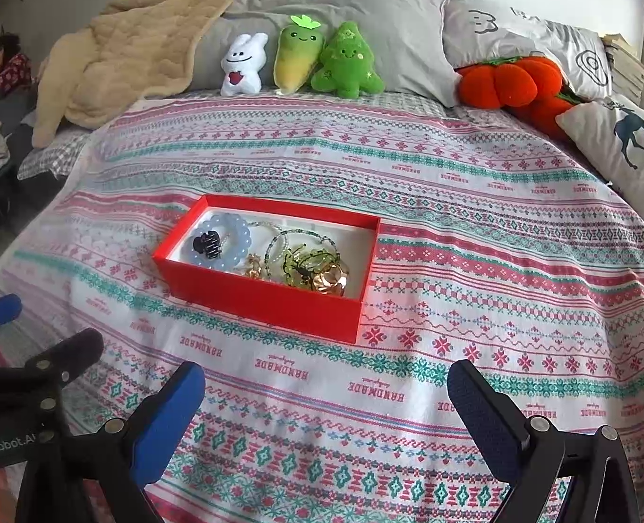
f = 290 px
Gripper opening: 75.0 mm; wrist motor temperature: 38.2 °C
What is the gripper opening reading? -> The gripper opening reads 75.0 mm.
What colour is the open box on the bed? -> Red
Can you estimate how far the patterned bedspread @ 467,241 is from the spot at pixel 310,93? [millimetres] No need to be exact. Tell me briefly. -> 534 mm or so.
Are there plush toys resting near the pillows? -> Yes, there are.
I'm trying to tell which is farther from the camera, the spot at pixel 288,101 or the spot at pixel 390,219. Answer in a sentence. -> The spot at pixel 288,101 is deeper.
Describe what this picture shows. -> Two dark gripper arms reach over a bed with a patterned cover, where an open box holds bracelets and other small accessories, with plush toys and pillows behind it.
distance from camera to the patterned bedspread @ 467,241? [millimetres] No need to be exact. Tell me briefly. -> Roughly 286 mm from the viewpoint.
